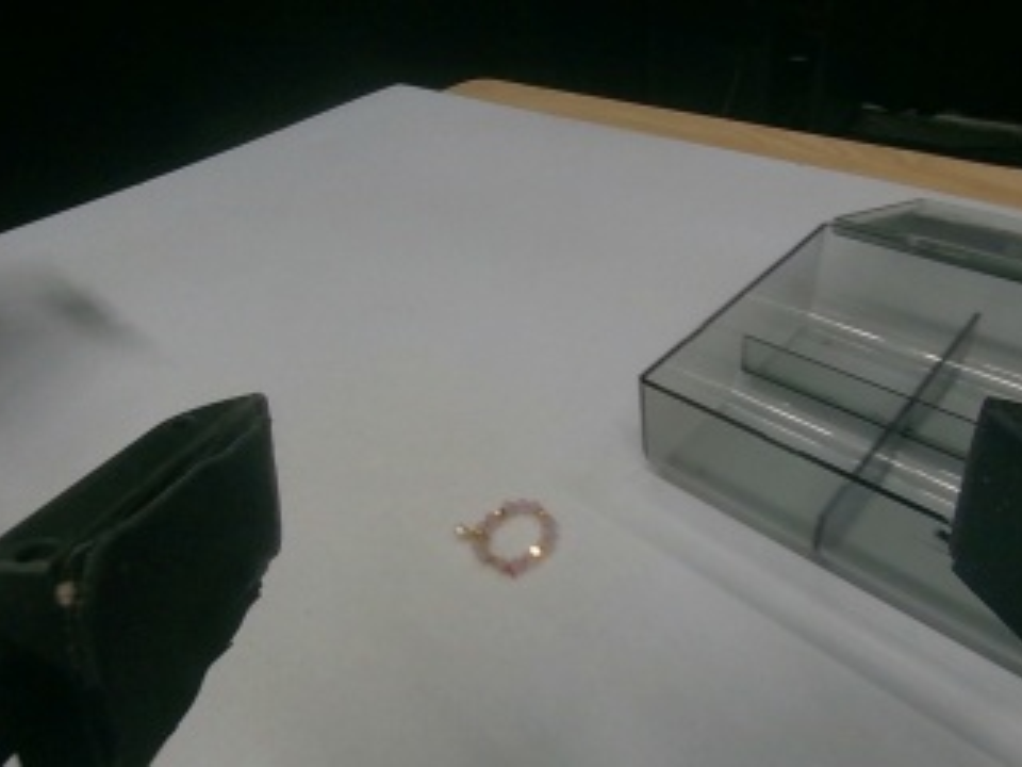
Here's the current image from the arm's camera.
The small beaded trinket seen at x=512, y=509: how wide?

The physical width of the small beaded trinket seen at x=512, y=509 comes out to 0.028 m.

